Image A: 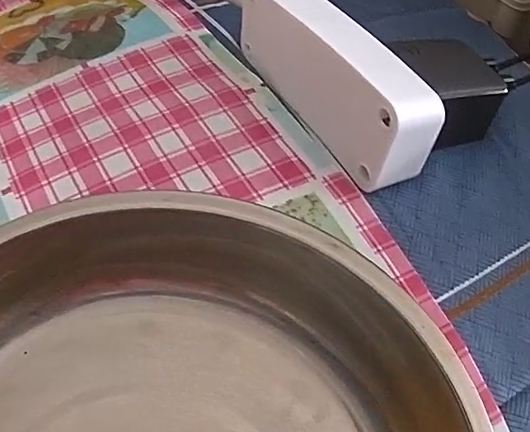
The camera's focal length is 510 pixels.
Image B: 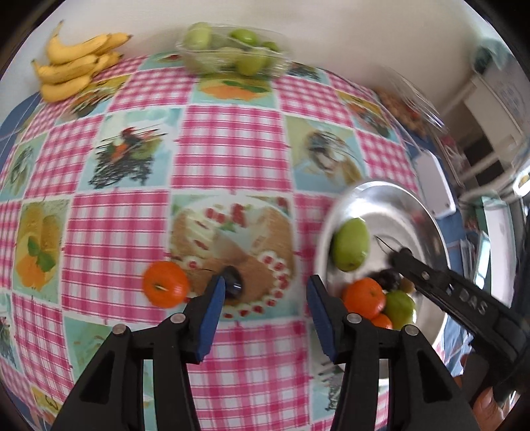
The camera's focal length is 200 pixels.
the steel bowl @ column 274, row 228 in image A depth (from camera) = 17 cm.
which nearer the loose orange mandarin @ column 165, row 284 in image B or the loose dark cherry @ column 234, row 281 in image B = The loose orange mandarin.
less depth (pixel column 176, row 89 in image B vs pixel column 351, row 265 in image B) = Pixel column 351, row 265 in image B.
